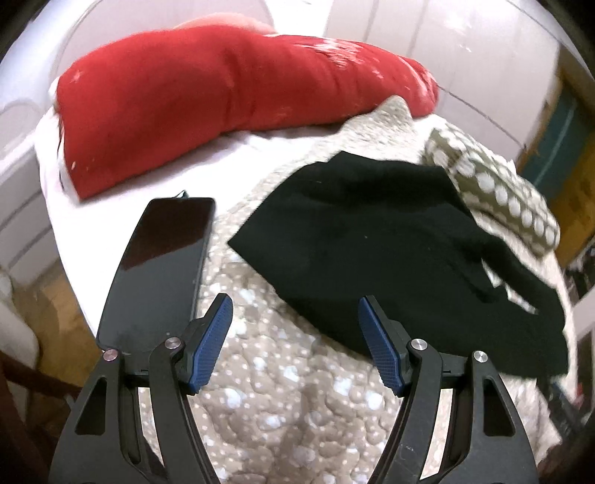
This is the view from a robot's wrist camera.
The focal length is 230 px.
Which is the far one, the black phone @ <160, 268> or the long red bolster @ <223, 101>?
Given the black phone @ <160, 268> and the long red bolster @ <223, 101>, the farther one from the lens is the long red bolster.

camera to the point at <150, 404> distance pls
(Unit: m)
Looking through the camera, the point at <150, 404> is about 0.100 meters away.

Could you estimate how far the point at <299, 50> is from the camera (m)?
Relative to the camera, the point at <299, 50> sits at a depth of 0.262 meters.

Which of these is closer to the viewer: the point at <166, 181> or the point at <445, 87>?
Of the point at <166, 181> and the point at <445, 87>, the lower depth value goes to the point at <166, 181>.

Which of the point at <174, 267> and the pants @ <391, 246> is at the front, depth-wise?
For the point at <174, 267> versus the pants @ <391, 246>, closer to the camera is the point at <174, 267>.

